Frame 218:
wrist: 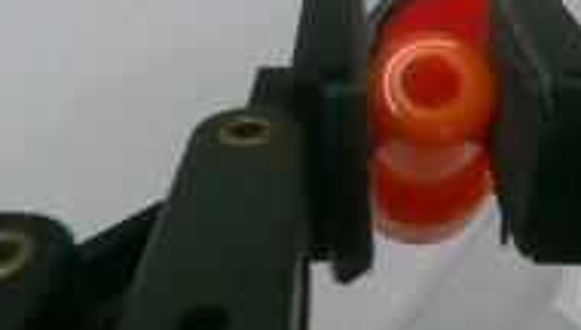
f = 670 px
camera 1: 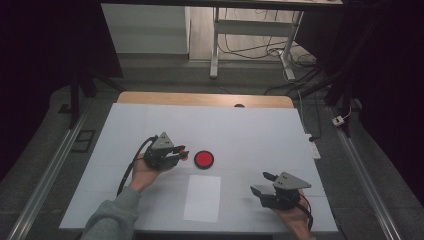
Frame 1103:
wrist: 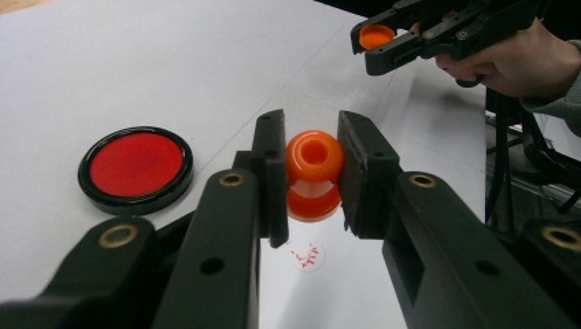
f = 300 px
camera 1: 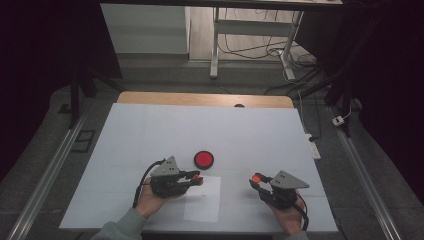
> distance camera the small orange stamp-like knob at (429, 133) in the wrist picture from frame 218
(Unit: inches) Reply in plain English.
Along the camera's viewing axis, the small orange stamp-like knob at (429, 133) in the wrist picture from frame 218 is 3.9in out.
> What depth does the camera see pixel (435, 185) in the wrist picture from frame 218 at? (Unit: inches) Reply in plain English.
The distance between the lens and pixel (435, 185) in the wrist picture from frame 218 is 4.2in.
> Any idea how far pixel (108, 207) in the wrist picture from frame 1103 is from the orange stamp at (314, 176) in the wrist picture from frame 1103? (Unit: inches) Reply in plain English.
The estimated distance from the orange stamp at (314, 176) in the wrist picture from frame 1103 to pixel (108, 207) in the wrist picture from frame 1103 is 5.6in.
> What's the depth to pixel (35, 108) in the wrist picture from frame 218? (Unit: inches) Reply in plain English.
Relative to the camera, pixel (35, 108) in the wrist picture from frame 218 sits at a depth of 8.3in.
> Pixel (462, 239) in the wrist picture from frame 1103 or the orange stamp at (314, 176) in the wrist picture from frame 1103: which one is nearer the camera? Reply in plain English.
Between the orange stamp at (314, 176) in the wrist picture from frame 1103 and pixel (462, 239) in the wrist picture from frame 1103, the nearer to the camera turns out to be pixel (462, 239) in the wrist picture from frame 1103.
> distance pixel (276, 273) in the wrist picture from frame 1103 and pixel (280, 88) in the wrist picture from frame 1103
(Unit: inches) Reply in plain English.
The estimated distance from pixel (280, 88) in the wrist picture from frame 1103 to pixel (276, 273) in the wrist picture from frame 1103 is 7.3in.
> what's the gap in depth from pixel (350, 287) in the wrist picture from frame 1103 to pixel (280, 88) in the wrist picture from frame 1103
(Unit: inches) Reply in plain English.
Pixel (280, 88) in the wrist picture from frame 1103 sits deeper in the scene than pixel (350, 287) in the wrist picture from frame 1103, by 4.8in.
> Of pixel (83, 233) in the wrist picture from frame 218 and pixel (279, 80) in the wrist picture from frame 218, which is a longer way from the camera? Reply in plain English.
Of the two, pixel (83, 233) in the wrist picture from frame 218 and pixel (279, 80) in the wrist picture from frame 218, the farther is pixel (83, 233) in the wrist picture from frame 218.
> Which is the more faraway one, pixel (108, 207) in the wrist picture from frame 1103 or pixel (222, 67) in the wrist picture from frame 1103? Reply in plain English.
Comparing pixel (108, 207) in the wrist picture from frame 1103 with pixel (222, 67) in the wrist picture from frame 1103, the object at greater depth is pixel (222, 67) in the wrist picture from frame 1103.
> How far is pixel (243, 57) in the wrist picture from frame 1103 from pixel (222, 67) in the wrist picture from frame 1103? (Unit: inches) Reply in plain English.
The Euclidean distance from pixel (243, 57) in the wrist picture from frame 1103 to pixel (222, 67) in the wrist picture from frame 1103 measures 1.2in.
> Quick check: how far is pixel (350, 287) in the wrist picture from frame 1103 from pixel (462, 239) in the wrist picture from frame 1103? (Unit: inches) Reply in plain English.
A straight line from pixel (350, 287) in the wrist picture from frame 1103 to pixel (462, 239) in the wrist picture from frame 1103 would be 5.2in long.
